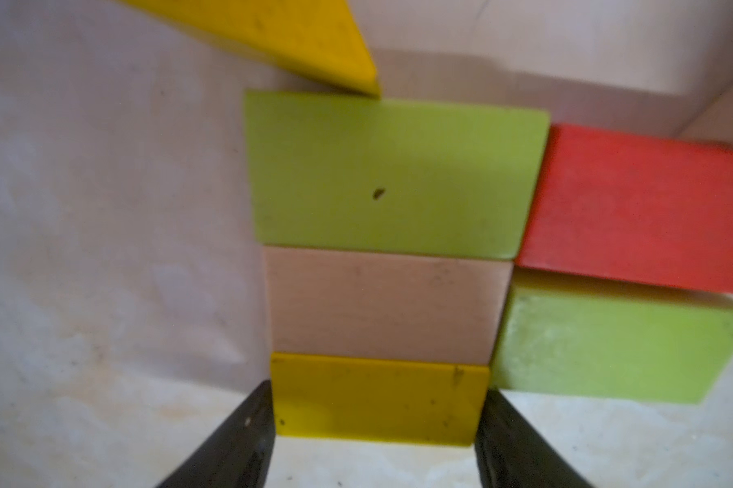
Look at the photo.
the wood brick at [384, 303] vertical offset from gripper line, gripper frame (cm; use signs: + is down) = -4.4
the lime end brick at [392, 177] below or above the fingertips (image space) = above
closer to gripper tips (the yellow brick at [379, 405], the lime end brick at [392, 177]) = yellow brick
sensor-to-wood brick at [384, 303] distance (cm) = 6.8
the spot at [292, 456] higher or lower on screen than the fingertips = lower
